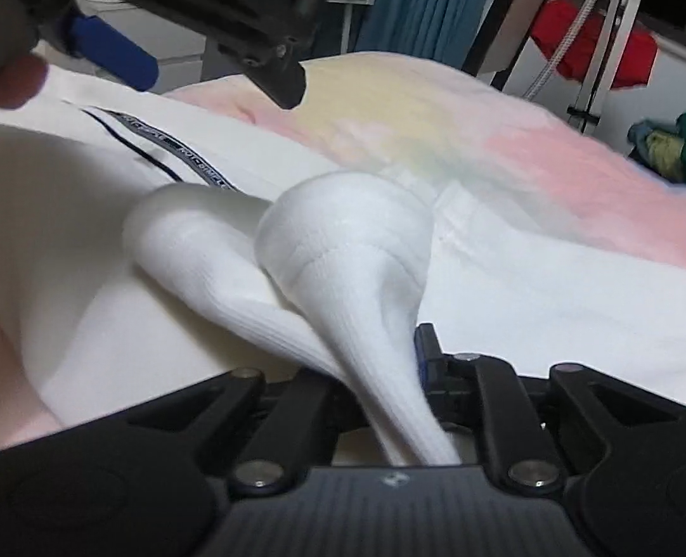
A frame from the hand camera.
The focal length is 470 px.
(1) Camera-to-surface at <631, 249> range in mm? Tell me briefly.
Solution: Maybe 407 millimetres.
(2) From this vantage point, how far off is the surface at <367, 108> in mm? Tell me briefly.
Solution: 494 millimetres or so.
(3) What's the z-distance of the surface at <96, 29> from the camera in mm? Answer in a sentence.
Solution: I'd estimate 128 millimetres.
(4) How far does the surface at <641, 136> lie from the point of view of this shot in mm? Tell me briefly.
Solution: Around 1280 millimetres.
(5) At what distance from the camera does the surface at <547, 75> appear in mm? Answer in a sentence.
Solution: I'd say 1136 millimetres.
(6) What's the spatial distance between the surface at <367, 108> and the surface at <449, 36> in mm? Tell me briefly.
Solution: Just about 1486 millimetres.
(7) Checking: how far is the surface at <449, 36> from my camera right now in mm? Answer in a sentence.
Solution: The surface at <449, 36> sits about 1691 millimetres away.
